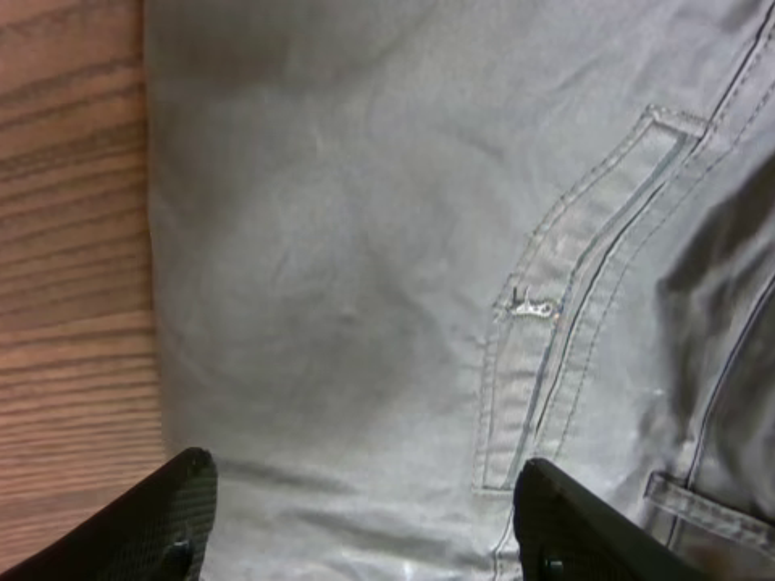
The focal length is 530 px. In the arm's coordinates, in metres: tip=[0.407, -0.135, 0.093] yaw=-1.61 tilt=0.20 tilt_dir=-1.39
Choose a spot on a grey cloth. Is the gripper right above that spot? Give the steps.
Grey cloth: pixel (517, 208)
Where the gripper would land: (316, 287)
Gap right in the picture ~ 0.068 m
Gap up in the picture ~ 0.025 m
Picture right, in the arm's axes = (cos(yaw), sin(yaw)) = (cos(-1.61), sin(-1.61)) = (-0.039, -0.999)
Picture up, in the arm's axes = (-sin(yaw), cos(yaw)) = (0.999, -0.039)
Move = gap right * picture right + gap up * picture up = 0.068 * (-0.039, -0.999) + 0.025 * (0.999, -0.039) = (0.022, -0.069) m
Goal = tip + move = (0.407, -0.135) + (0.022, -0.069) = (0.429, -0.204) m
Distance to move = sqrt(0.022**2 + (-0.069)**2) = 0.072 m
Lined up (within 0.02 m)? 0.072 >= 0.02, so no
